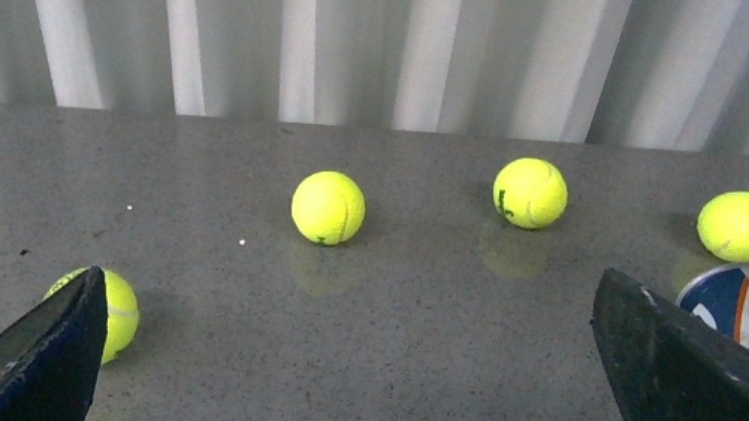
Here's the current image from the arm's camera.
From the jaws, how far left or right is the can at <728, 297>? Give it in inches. 11.4 right
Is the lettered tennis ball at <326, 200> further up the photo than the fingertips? yes
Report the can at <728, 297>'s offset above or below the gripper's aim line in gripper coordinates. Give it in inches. 8.2 down
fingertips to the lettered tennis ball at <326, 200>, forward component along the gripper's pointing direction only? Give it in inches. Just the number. 14.4
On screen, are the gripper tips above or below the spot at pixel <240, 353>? above
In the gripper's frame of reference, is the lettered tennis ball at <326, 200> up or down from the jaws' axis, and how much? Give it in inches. 8.7 down
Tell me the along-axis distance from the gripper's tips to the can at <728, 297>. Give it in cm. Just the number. 22.6
